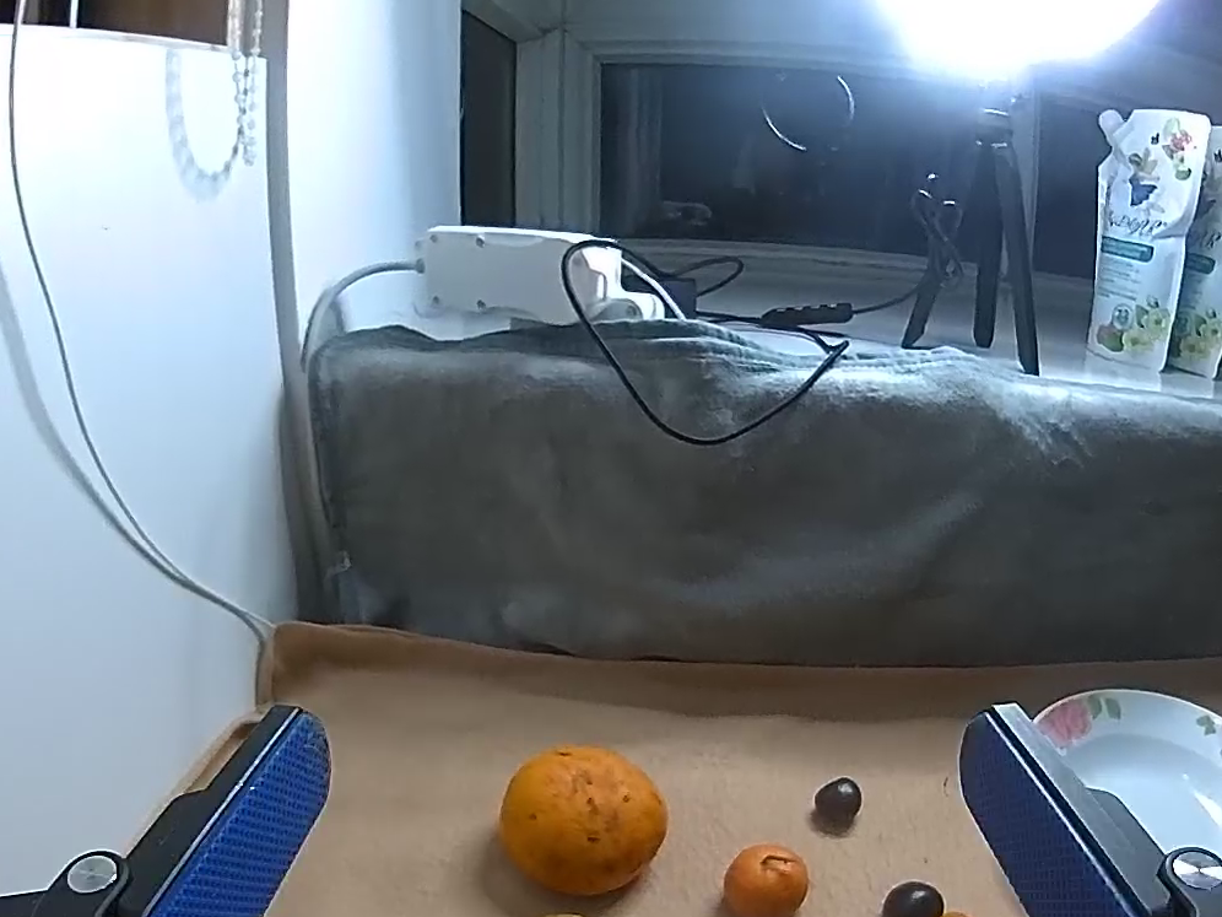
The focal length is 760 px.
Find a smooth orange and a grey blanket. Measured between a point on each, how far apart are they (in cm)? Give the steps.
Smooth orange: at (583, 820), depth ≈ 29.5 cm
Grey blanket: at (951, 510), depth ≈ 39.1 cm
Offset across the image ≈ 23.2 cm
Depth offset = 39.1 - 29.5 = 9.6 cm
Total distance = √(offset across the image² + depth offset²) = √(23.2² + 9.6²) = 25.1 cm
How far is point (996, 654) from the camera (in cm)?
42.2
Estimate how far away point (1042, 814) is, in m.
0.08
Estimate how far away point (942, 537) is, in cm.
39.3
